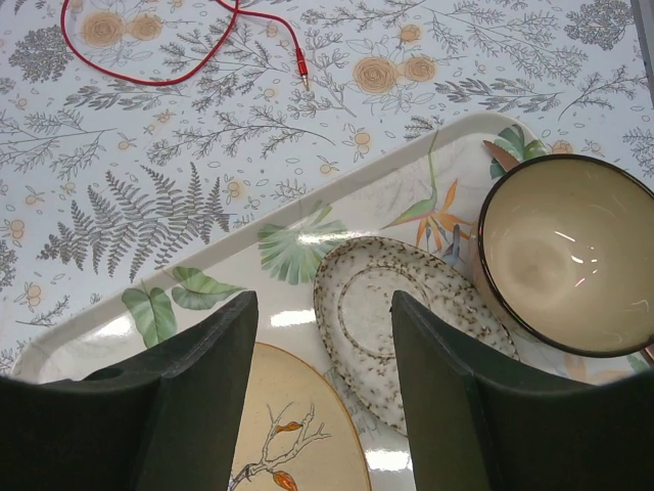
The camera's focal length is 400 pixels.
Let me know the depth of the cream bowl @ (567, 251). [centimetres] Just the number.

29.3

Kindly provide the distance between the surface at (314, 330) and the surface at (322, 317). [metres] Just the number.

0.019

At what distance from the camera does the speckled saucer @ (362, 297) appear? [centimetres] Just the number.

29.7

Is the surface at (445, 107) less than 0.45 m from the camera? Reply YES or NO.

YES

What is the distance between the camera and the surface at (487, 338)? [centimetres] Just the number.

28.7

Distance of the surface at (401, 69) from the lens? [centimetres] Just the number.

36.2

